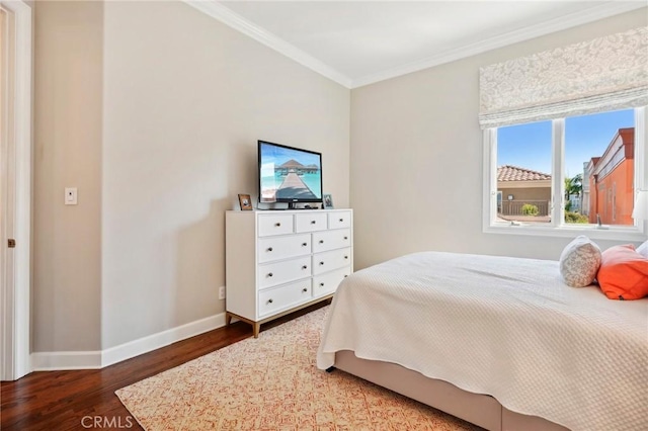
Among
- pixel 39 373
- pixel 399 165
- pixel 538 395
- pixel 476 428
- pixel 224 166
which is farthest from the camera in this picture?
pixel 399 165

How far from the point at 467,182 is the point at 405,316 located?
2.29 meters

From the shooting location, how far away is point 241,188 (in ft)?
9.64

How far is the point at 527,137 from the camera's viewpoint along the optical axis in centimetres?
314

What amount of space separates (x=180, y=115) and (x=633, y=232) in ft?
13.0

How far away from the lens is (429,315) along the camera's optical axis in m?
1.53

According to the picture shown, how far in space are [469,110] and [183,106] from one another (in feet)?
9.50

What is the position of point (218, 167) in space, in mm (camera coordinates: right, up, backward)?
(-961, 437, -2740)

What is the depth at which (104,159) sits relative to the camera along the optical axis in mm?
2076

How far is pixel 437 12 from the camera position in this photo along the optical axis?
2.74 meters

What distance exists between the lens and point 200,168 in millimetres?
2615

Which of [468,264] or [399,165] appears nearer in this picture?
[468,264]

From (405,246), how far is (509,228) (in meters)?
1.15

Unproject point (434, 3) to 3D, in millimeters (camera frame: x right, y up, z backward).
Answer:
(963, 1842, -2621)

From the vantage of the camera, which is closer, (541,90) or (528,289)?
(528,289)

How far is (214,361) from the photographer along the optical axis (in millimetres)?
2137

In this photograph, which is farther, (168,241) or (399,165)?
(399,165)

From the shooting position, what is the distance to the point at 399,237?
3854 mm

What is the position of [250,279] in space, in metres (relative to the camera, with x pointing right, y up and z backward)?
(-0.61, -0.54, -2.53)

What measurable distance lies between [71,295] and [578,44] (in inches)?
181

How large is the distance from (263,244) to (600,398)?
83.4 inches

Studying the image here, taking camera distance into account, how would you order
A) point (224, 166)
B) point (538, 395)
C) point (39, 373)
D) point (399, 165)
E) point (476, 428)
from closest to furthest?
point (538, 395) → point (476, 428) → point (39, 373) → point (224, 166) → point (399, 165)

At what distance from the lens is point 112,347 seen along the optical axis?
2.12 meters
